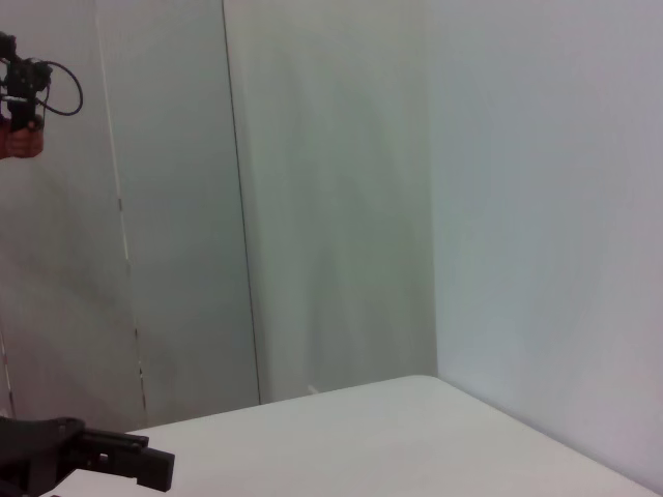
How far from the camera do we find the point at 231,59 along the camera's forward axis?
1.797 meters

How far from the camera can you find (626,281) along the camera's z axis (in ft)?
1.764

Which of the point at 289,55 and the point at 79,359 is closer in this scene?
the point at 289,55

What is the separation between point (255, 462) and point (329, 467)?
0.074 meters

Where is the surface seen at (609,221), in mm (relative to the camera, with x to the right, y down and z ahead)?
(234, -25, 546)

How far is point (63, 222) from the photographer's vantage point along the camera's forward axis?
6.114 feet

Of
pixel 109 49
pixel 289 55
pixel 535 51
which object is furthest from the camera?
pixel 109 49

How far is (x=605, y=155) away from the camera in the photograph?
1.785 ft

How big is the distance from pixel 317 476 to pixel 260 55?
1.200m

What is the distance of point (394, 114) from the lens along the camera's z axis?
0.960 meters

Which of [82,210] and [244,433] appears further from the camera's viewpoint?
[82,210]

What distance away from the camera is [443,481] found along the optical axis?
1.815 ft

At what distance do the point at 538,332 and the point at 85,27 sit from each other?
1.641 meters

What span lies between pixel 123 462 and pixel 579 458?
16.74 inches

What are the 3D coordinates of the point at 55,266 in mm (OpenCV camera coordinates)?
(-838, 49, 1875)

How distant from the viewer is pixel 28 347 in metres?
1.885

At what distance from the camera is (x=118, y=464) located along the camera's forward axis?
34.5cm

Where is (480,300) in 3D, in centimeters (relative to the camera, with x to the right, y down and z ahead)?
(16.4, 5.9, 72.6)

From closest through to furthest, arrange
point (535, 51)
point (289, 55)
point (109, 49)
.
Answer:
point (535, 51) < point (289, 55) < point (109, 49)

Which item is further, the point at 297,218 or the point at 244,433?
the point at 297,218

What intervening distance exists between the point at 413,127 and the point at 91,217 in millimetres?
1284

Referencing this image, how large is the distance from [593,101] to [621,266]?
145 mm

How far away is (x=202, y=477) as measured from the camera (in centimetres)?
57.6
